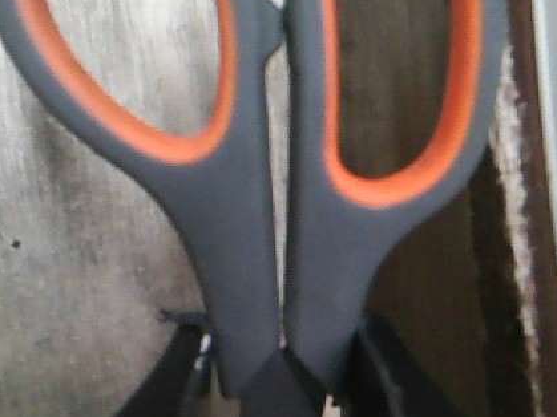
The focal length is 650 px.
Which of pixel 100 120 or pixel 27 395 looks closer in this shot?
pixel 100 120

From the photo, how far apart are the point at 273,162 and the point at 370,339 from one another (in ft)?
0.36

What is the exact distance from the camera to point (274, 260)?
111 mm

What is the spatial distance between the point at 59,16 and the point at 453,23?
106mm

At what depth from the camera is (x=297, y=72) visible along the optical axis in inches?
4.04

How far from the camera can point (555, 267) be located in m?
0.12

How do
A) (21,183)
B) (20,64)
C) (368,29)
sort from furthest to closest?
(368,29), (21,183), (20,64)

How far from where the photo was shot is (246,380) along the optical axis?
0.11 m

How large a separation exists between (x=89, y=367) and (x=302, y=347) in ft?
0.26

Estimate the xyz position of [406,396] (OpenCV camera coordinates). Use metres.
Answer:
(0.017, 0.025, 0.088)

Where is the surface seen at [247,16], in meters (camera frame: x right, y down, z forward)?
(-0.005, -0.029, 0.099)

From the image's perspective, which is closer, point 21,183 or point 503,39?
point 503,39

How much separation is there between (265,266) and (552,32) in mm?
63

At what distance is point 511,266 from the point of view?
121 millimetres

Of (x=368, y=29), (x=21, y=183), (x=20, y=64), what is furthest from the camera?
(x=368, y=29)

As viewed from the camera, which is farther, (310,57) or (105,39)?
(105,39)

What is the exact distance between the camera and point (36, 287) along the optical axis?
163mm

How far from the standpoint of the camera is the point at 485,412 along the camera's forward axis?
0.435 ft

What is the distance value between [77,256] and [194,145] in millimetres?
77

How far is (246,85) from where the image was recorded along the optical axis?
0.10 metres

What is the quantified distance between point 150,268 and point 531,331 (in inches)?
3.87

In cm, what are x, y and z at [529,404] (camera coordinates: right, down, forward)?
(4.6, 3.6, 12.2)

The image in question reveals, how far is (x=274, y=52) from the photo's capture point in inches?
4.04
